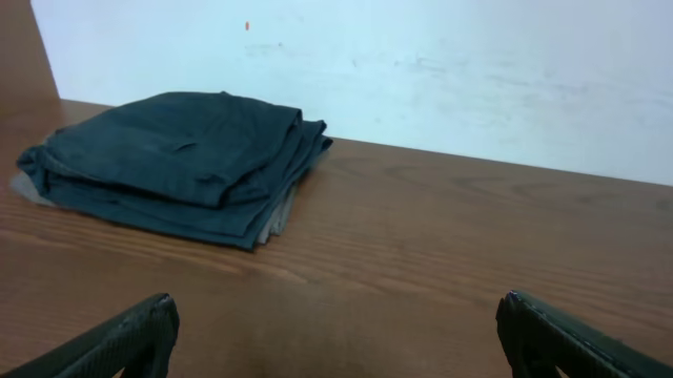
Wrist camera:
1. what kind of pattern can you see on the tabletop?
it has streaky wood grain running across it.
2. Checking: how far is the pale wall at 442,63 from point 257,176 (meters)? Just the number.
0.339
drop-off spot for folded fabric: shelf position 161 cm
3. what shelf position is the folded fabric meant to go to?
it should go to the 161 cm shelf position.
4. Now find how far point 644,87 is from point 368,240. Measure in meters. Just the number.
0.508
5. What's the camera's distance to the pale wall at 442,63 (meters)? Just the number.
0.526
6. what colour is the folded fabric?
dark navy blue
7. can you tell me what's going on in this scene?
a folded piece of fabric is lying on the left side of a mostly empty tabletop, with a plain upright surface behind it. the two gripper fingers poke in at the bottom corners and aren't holding anything.
